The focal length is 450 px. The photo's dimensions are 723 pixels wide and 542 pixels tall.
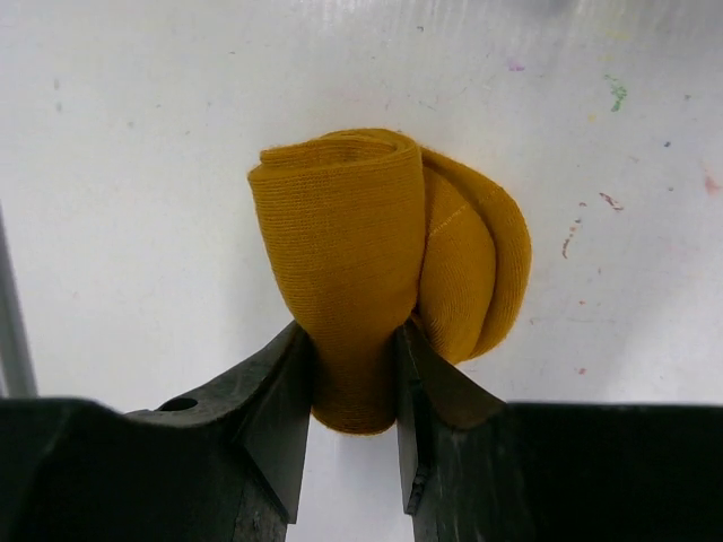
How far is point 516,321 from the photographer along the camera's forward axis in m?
0.157

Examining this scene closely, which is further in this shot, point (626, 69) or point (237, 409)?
point (626, 69)

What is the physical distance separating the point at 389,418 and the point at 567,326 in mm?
71

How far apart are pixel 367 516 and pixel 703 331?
0.160 meters

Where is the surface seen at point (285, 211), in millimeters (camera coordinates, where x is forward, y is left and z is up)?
(109, 21, 14)

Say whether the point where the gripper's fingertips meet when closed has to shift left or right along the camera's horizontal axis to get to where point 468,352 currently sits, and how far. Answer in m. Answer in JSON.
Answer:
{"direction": "right", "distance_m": 0.038}

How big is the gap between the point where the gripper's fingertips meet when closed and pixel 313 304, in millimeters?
33

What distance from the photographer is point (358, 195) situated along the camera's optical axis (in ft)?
0.357

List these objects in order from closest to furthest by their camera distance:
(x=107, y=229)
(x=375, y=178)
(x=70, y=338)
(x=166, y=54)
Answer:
(x=375, y=178)
(x=166, y=54)
(x=107, y=229)
(x=70, y=338)

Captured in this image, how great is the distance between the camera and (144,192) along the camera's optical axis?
16.2 centimetres

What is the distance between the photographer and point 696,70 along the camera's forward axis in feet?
0.391

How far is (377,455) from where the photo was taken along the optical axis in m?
0.192

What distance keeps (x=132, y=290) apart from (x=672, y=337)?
0.665ft

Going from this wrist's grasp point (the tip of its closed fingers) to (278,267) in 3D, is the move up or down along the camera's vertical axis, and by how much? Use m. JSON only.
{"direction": "up", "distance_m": 0.019}

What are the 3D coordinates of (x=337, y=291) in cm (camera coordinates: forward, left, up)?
(11.7, 0.9, -0.6)

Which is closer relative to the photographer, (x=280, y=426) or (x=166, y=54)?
(x=280, y=426)

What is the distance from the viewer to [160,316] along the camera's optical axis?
18.3 cm

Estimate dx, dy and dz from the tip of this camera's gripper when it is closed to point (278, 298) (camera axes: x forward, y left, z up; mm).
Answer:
(21, 30, 7)

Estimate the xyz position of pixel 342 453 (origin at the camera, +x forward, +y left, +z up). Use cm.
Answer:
(19.5, 1.2, -8.1)

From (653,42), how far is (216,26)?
126mm

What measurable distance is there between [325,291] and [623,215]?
0.312ft

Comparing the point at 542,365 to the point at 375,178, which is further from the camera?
the point at 542,365

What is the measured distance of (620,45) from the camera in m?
0.120

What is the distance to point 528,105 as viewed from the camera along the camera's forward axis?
130 millimetres

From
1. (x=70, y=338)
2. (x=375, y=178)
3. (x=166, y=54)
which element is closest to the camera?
(x=375, y=178)

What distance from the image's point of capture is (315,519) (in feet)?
0.706

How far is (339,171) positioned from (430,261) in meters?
0.041
